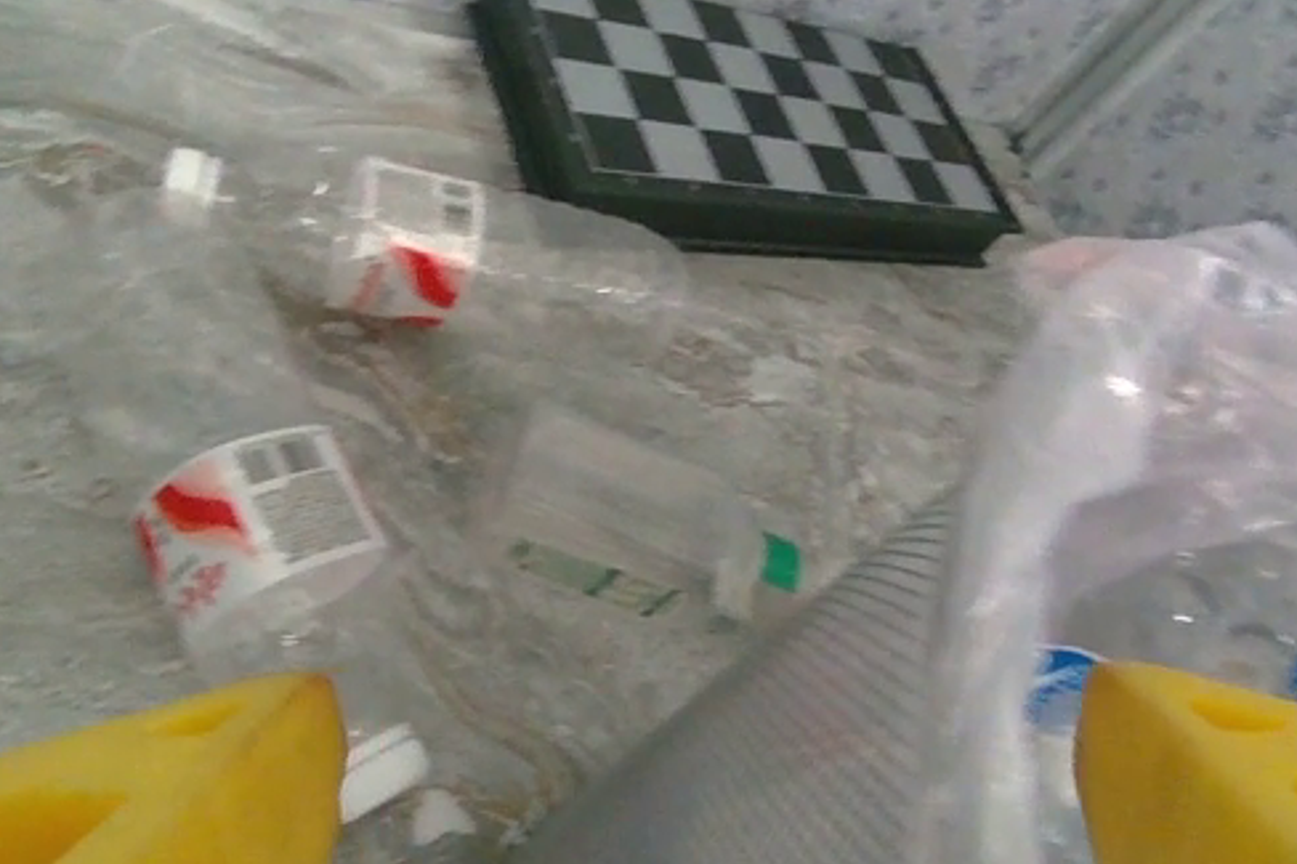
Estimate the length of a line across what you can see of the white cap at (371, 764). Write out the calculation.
Physical size: about 2.0 cm
Edge pixels: (360, 742), (390, 798)
Size in pixels = sqrt((390 - 360)^2 + (798 - 742)^2) = 64 px
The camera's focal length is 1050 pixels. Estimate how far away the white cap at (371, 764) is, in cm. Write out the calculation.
Depth = focal length * physical size / size in pixels = 1050 * 2.0 / 64 = 32.8 cm
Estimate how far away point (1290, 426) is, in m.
0.211
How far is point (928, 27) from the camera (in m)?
0.790
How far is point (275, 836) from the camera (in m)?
0.081
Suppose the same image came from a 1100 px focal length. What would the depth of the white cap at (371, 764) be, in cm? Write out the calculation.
Depth = focal length * physical size / size in pixels = 1100 * 2.0 / 64 = 34.4 cm
